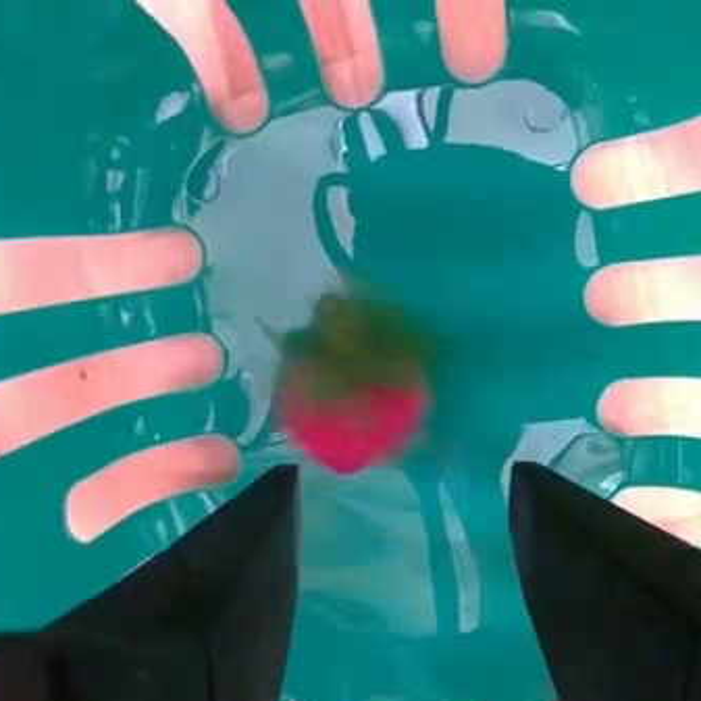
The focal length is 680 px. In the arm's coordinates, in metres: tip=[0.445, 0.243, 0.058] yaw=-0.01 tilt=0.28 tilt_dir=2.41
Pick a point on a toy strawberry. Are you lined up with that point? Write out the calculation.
Toy strawberry: pixel (352, 385)
Spot straight below the gripper: (442, 412)
Error right in the image ≈ -0.022 m
Error up in the image ≈ 0.007 m
Image right, in the arm's axes = (cos(yaw), sin(yaw)) = (cos(-0.01), sin(-0.01)) = (1.000, -0.010)
Image up, in the arm's axes = (-sin(yaw), cos(yaw)) = (0.010, 1.000)
Move = error right × image right + error up × image up = -0.022 × (1.000, -0.010) + 0.007 × (0.010, 1.000) = (-0.022, 0.007) m
New position = tip + move = (0.445, 0.243) + (-0.022, 0.007) = (0.423, 0.250) m
Distance to move = √((-0.022)² + 0.007²) = 0.023 m
Lined up (within 0.02 m)? 0.023 ≥ 0.02, so no
